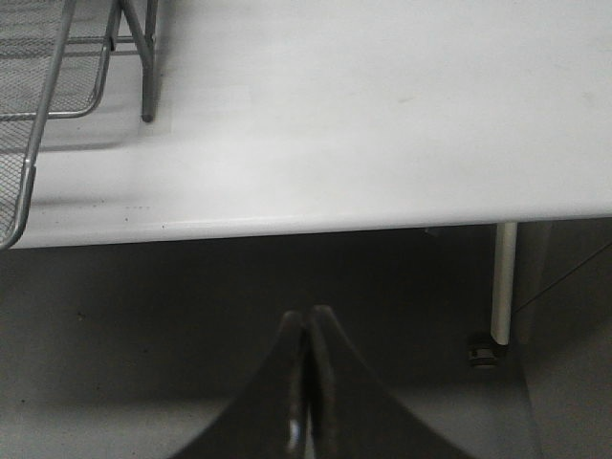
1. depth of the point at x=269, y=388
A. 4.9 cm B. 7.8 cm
B. 7.8 cm
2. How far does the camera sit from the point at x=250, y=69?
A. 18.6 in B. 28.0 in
A. 18.6 in
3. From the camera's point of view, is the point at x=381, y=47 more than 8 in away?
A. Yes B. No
A. Yes
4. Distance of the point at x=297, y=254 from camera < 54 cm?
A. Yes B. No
B. No
